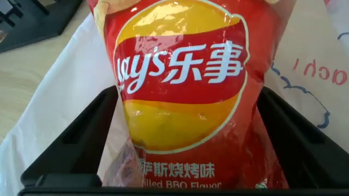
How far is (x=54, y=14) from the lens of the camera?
41.1cm

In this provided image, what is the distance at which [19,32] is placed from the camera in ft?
1.372

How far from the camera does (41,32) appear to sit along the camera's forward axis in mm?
388
